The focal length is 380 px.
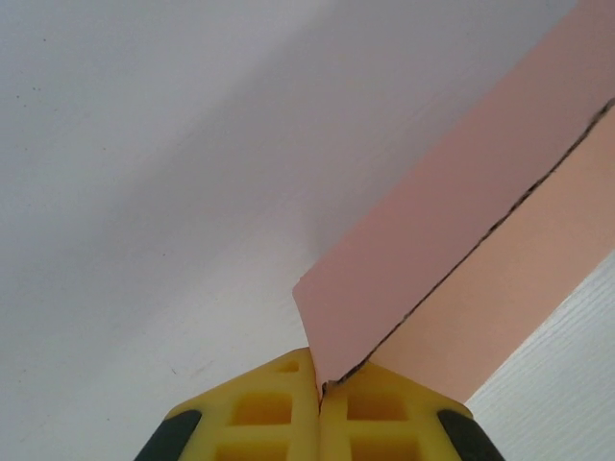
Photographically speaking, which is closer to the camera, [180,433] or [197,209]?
[180,433]

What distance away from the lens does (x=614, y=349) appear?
19.5cm

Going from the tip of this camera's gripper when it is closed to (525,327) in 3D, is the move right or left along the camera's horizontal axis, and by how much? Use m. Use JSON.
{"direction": "right", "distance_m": 0.112}

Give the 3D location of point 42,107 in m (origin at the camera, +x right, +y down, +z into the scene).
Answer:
(-0.144, -0.068, 0.205)

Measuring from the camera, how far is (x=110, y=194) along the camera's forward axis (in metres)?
0.205

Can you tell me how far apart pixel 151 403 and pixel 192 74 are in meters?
0.181

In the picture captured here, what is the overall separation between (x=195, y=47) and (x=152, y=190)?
8.1 centimetres

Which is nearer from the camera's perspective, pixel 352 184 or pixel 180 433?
pixel 180 433

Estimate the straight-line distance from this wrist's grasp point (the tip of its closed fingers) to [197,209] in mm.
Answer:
133

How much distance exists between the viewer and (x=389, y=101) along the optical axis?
199 mm

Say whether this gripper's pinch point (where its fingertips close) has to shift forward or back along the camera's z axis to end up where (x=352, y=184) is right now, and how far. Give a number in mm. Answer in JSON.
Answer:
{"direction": "forward", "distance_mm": 107}

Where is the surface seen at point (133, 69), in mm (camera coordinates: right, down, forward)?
(-93, -87, 203)

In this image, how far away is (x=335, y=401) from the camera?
0.067 metres

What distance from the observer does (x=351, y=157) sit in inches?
7.86

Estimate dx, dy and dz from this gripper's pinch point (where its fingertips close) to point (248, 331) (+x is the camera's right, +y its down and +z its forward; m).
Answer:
(-0.032, 0.020, 0.110)

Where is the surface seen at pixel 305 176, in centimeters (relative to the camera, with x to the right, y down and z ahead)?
(0.0, -2.9, 20.1)

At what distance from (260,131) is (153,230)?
79 mm

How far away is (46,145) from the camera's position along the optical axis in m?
0.205

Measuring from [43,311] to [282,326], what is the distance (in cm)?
13.4

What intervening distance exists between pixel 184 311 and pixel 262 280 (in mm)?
46

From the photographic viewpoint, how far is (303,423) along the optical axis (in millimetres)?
61

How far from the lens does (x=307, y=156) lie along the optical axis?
20.1cm

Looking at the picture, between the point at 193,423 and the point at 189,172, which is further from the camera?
the point at 189,172

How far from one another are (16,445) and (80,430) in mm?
37

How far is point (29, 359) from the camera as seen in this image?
208 millimetres
